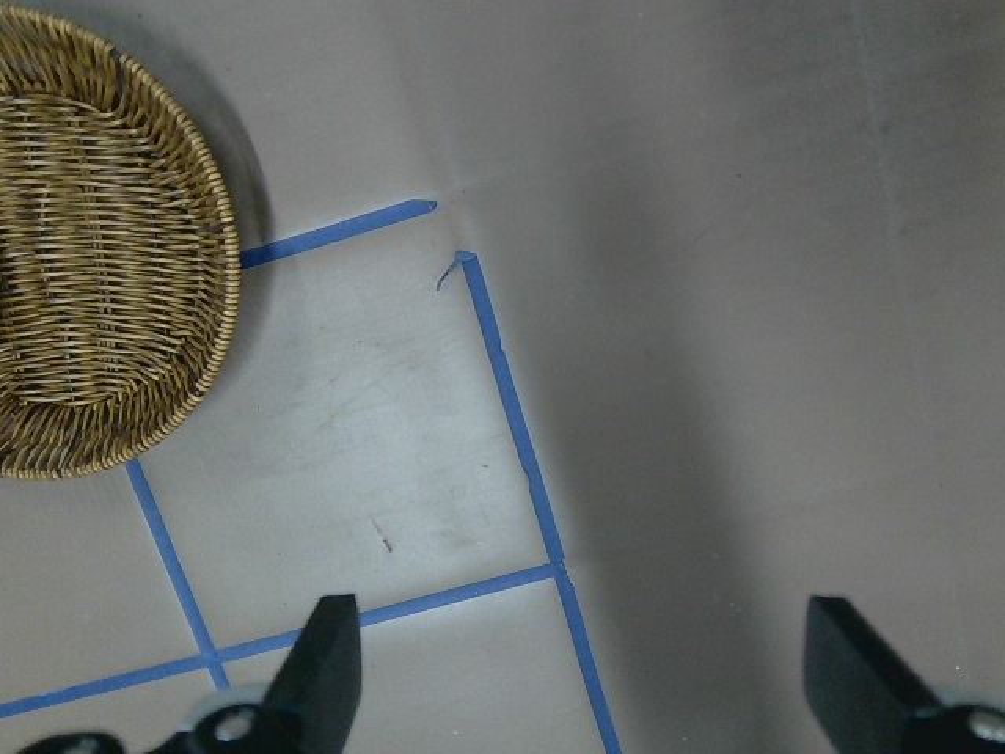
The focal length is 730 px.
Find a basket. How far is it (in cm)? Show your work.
Position in the image: (120, 266)
Endpoints: (120, 54), (120, 462)
Size in the image = 462 - 54 = 408 px
Actual size ~ 21.3 cm
Depth = focal length * actual size / size in the image = 730 * 21.3 / 408 = 38.1 cm
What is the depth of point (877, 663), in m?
0.119
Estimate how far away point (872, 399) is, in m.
0.429
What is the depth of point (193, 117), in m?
0.401
